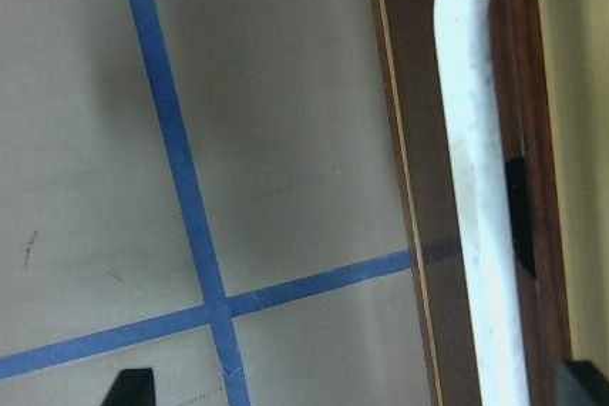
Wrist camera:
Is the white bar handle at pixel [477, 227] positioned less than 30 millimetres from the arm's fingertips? No.
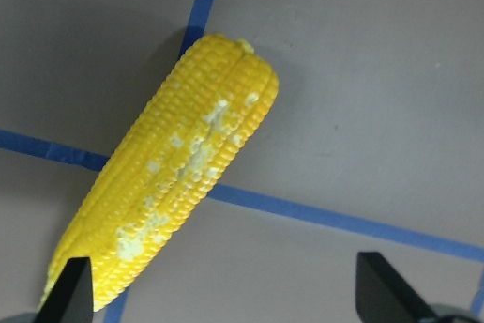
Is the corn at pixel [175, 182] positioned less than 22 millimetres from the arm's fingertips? No.
